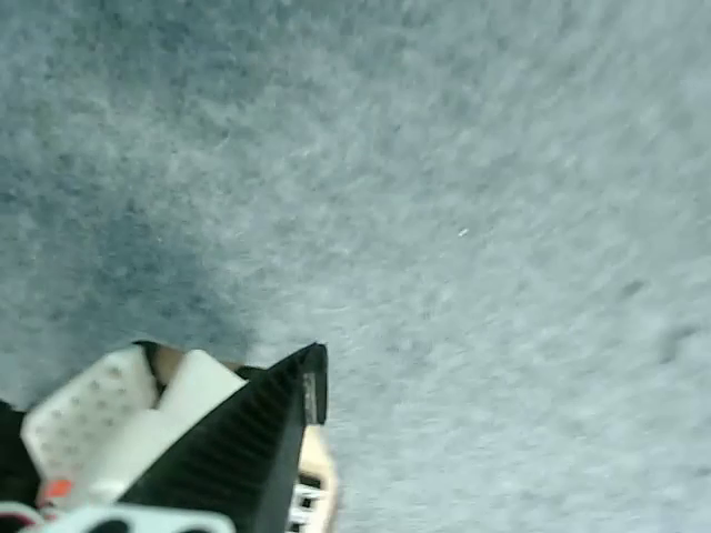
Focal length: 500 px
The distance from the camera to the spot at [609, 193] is 207 mm.
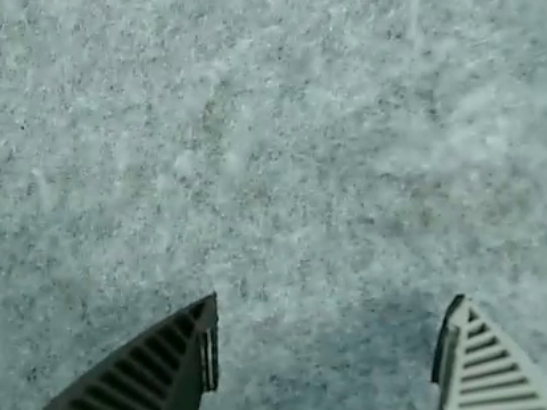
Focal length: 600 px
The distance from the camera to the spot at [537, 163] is 129 mm.
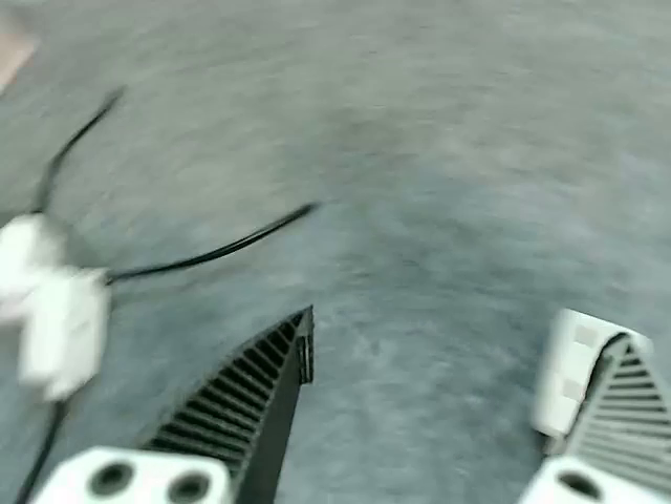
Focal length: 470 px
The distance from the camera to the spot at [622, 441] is 80 mm.
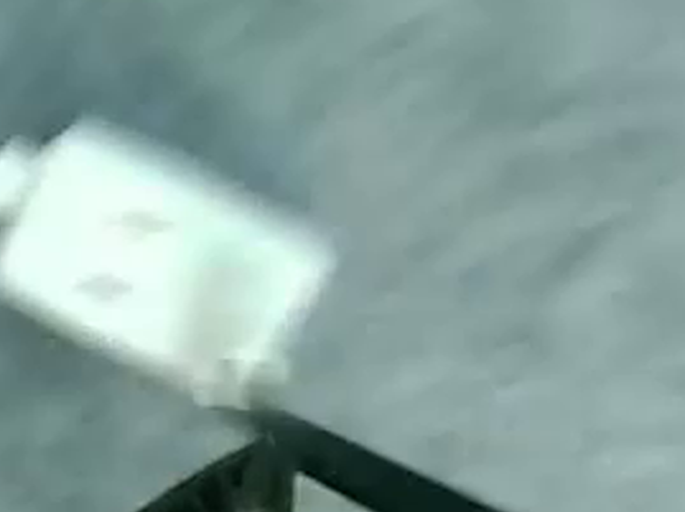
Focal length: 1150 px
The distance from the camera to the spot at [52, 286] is 188 mm.
